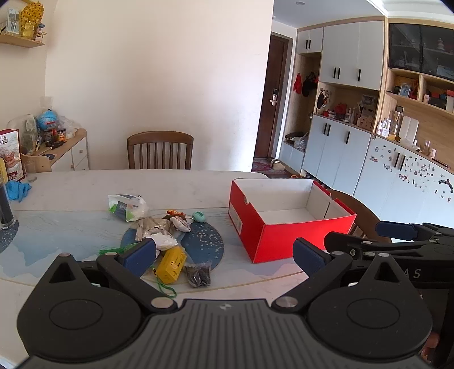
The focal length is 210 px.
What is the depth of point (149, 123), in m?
1.35
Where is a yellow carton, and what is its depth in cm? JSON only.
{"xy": [171, 264], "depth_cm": 37.4}
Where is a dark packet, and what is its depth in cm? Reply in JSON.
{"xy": [198, 275], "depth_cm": 36.9}
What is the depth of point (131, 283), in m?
0.07
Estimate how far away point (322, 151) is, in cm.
247.9
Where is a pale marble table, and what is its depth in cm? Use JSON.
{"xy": [84, 187], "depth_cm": 64.1}
